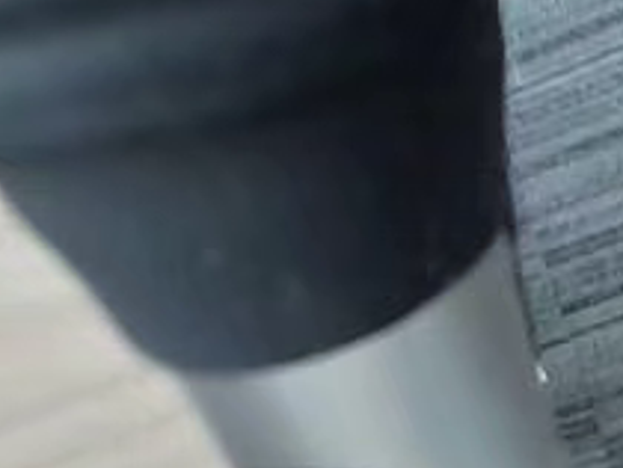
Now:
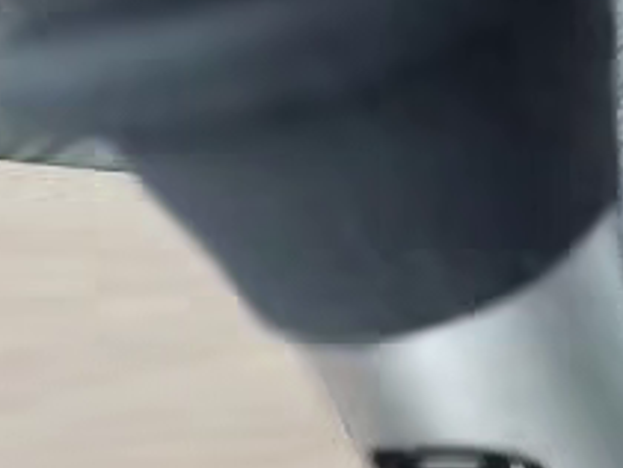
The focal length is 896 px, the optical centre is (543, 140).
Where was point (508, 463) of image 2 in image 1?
on the gripper
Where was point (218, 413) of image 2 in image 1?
hidden
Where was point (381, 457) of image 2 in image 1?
on the gripper
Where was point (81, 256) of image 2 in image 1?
out of view
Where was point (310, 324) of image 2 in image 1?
on the gripper
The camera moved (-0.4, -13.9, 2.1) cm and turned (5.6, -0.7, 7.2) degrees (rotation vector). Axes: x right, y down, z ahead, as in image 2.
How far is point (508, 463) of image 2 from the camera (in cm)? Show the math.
In image 1: it moves with the camera, so can't triangulate
Estimated depth ≈ 6.8 cm
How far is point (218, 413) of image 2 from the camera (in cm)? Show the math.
In image 1: hidden, so can't triangulate
Estimated depth ≈ 53.0 cm
